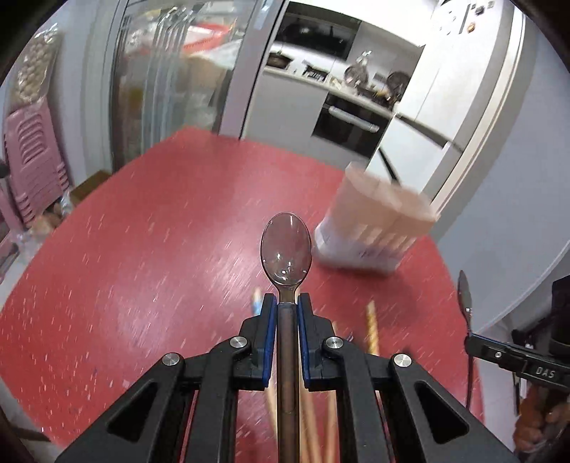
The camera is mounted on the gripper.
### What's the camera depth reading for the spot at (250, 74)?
The depth is 45.3 cm.

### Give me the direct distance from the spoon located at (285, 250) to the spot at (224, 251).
Looks like 16.5 cm.

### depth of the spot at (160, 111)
About 56.5 cm.

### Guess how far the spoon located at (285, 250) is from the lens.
About 13.4 cm.

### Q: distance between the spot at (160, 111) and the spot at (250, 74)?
About 35.7 cm, straight-line.

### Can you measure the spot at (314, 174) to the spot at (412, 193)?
Around 27.9 cm.

